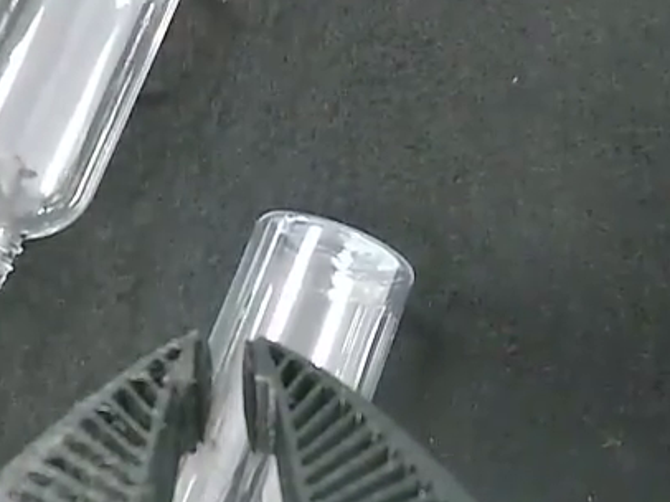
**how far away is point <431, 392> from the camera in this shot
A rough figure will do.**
8 in

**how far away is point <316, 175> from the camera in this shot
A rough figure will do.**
8 in

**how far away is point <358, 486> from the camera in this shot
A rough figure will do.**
4 in

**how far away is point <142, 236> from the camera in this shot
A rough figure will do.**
8 in

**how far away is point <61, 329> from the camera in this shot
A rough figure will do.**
8 in

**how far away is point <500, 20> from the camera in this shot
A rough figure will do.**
9 in

